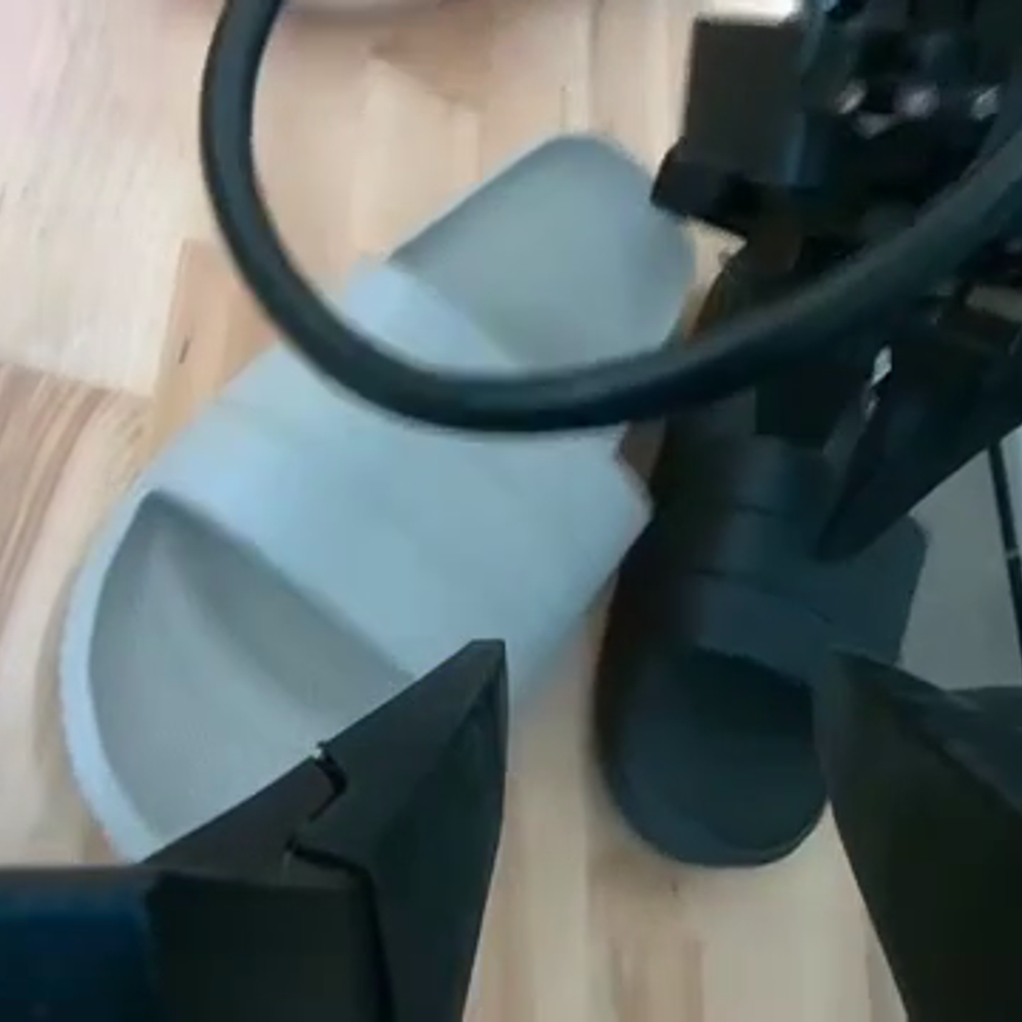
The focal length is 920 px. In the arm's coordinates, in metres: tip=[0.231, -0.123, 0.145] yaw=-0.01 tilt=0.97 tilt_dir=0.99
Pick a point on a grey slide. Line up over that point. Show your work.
Grey slide: pixel (333, 557)
Where the gripper would land: (244, 802)
Offset right in the picture ~ -0.005 m, after correcting for the viewing angle (in raw pixels, the point is right of the landing spot)
Offset up in the picture ~ 0.044 m
Picture right, in the arm's axes = (cos(yaw), sin(yaw)) = (cos(-0.01), sin(-0.01)) = (1.000, -0.010)
Picture up, in the arm's axes = (-sin(yaw), cos(yaw)) = (0.010, 1.000)
Move = offset right * picture right + offset up * picture up = -0.005 * (1.000, -0.010) + 0.044 * (0.010, 1.000) = (-0.005, 0.044) m
New position = tip + move = (0.231, -0.123) + (-0.005, 0.044) = (0.226, -0.079) m
Distance to move = sqrt((-0.005)**2 + 0.044**2) = 0.044 m
Lined up to begin with (within 0.02 m)? 0.044 >= 0.02, so no
